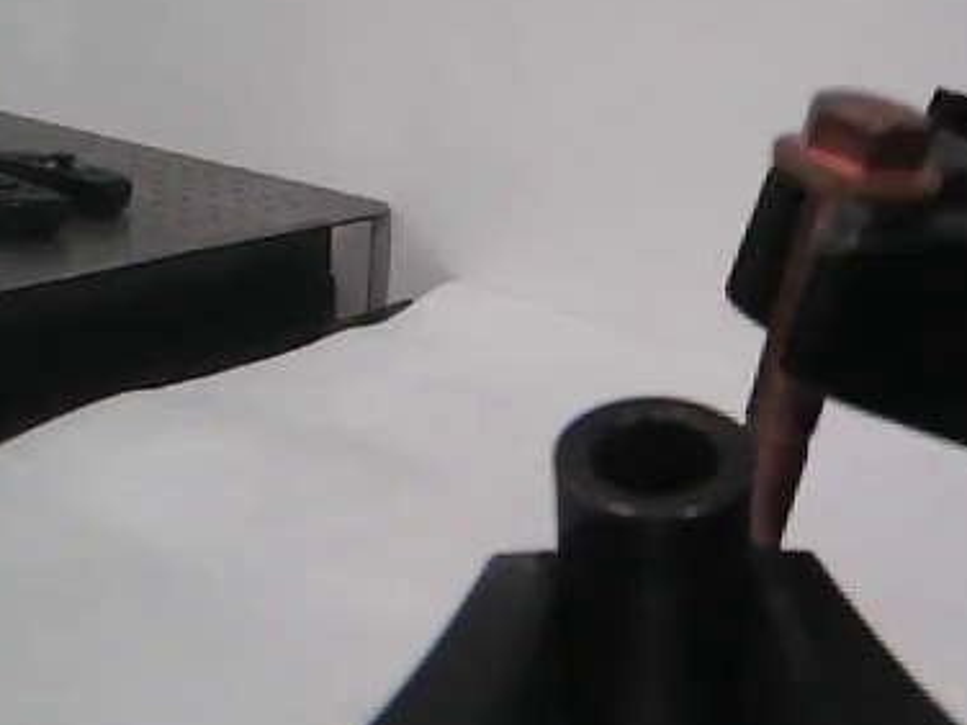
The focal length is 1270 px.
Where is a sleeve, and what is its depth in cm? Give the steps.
Pixel: (649, 600)
Endpoints: (554, 597), (752, 597)
Span in the image = 752 - 554 = 198 px
Actual span ~ 1.7 cm
Distance from the camera = focal length * actual span / span in the image = 1270 * 1.7 / 198 = 10.9 cm
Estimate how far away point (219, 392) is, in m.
0.64
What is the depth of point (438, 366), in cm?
70.7
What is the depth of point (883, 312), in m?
0.16
